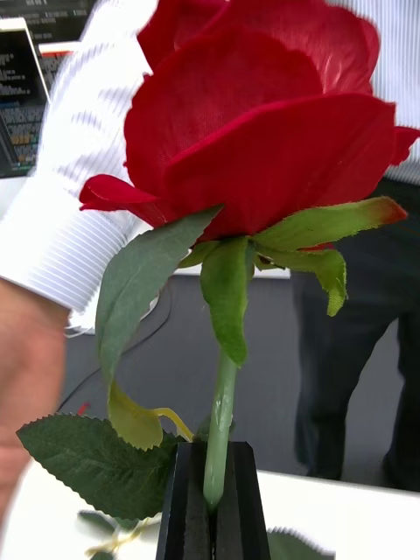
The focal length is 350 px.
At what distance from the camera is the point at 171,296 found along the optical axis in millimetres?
2037

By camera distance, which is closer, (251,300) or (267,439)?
(267,439)

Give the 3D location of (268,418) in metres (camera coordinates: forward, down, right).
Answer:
(1.278, 0.513, 0.233)

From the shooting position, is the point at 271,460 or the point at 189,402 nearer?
the point at 271,460

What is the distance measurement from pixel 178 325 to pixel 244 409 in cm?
62.0

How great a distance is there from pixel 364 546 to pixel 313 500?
55 millimetres

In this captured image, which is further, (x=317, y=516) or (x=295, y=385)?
(x=295, y=385)

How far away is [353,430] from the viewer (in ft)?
3.97

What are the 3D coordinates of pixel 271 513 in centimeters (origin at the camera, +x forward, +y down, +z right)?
(35.0, 23.9, 6.8)

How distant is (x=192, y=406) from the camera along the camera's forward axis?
136.3 centimetres

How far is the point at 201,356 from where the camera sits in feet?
5.21

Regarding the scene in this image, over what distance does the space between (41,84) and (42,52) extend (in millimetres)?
109

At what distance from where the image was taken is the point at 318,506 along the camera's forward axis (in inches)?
13.80

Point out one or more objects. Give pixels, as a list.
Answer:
- striped white shirt (78,176)

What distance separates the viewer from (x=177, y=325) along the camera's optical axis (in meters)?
1.80

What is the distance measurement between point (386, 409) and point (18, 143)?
1849mm

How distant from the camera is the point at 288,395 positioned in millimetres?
1355

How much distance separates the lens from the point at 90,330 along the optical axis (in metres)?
1.81
